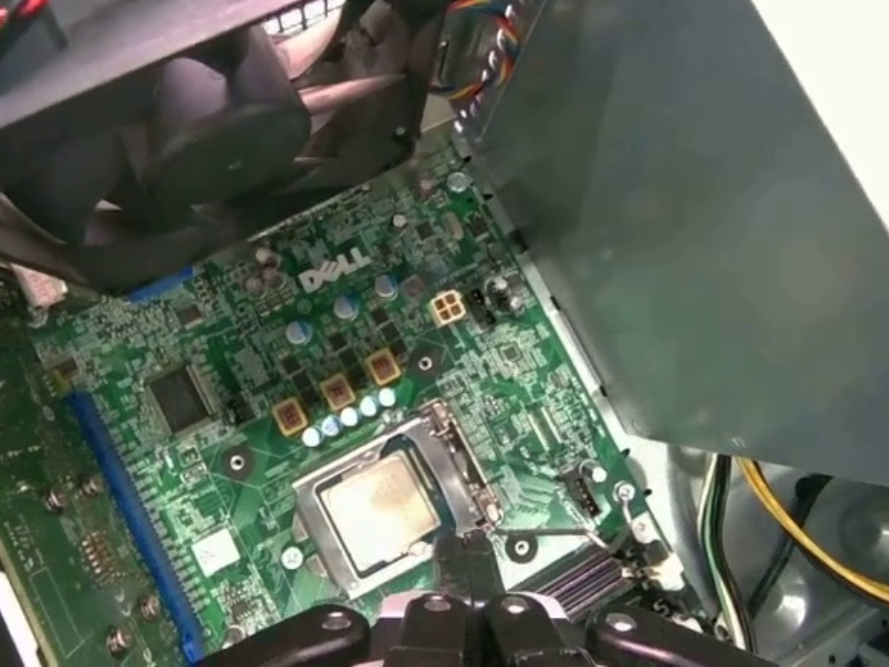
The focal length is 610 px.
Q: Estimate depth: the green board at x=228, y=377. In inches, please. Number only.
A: 8.6
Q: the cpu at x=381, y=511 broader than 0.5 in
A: Yes
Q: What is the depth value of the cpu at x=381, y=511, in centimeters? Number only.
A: 21.1
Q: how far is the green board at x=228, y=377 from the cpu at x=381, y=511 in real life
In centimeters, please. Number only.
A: 7.3
